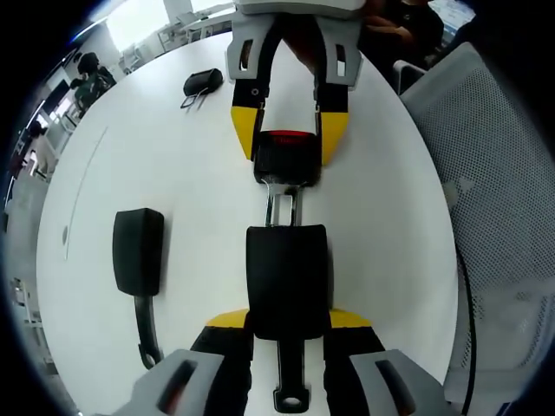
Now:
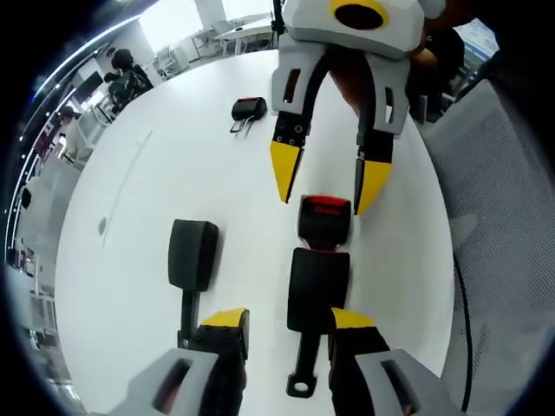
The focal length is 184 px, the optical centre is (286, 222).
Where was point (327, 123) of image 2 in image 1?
[290, 86]
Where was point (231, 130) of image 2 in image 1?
[181, 105]
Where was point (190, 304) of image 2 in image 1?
[145, 312]
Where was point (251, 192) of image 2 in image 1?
[200, 168]
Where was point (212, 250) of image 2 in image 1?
[158, 242]
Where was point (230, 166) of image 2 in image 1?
[178, 143]
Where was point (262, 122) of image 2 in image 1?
[217, 93]
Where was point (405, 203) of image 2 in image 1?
[391, 164]
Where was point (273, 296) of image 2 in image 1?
[235, 296]
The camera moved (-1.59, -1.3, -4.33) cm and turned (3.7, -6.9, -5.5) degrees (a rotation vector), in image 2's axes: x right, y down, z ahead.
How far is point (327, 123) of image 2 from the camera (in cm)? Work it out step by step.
Same point in image 1: (290, 86)
Lens distortion: too large to triangulate
Depth ≈ 24.0 cm
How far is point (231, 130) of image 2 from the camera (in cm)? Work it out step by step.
Same point in image 1: (181, 105)
Lens distortion: too large to triangulate
Depth ≈ 25.2 cm
